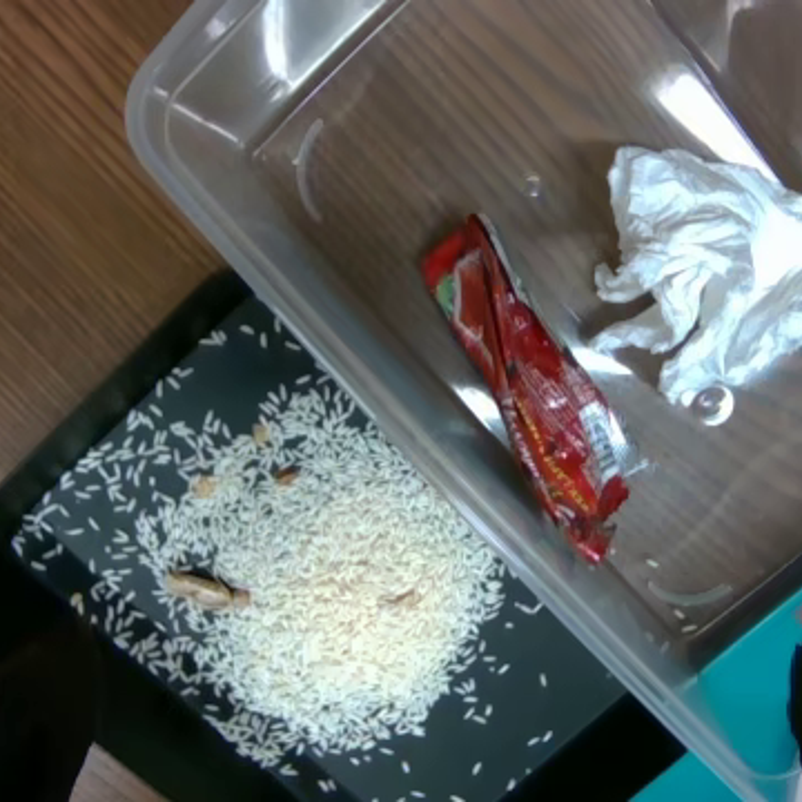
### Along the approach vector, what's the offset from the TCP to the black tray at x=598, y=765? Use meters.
0.153 m

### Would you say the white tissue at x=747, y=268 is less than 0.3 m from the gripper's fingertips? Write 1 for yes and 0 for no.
1

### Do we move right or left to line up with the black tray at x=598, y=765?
Right

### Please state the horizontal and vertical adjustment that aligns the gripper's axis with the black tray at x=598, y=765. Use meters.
0.067 m right; 0.223 m down

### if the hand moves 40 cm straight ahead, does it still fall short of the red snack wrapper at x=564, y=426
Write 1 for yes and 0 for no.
0

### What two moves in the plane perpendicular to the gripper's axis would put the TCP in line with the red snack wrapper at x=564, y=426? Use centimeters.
4.4 cm right; 6.1 cm down

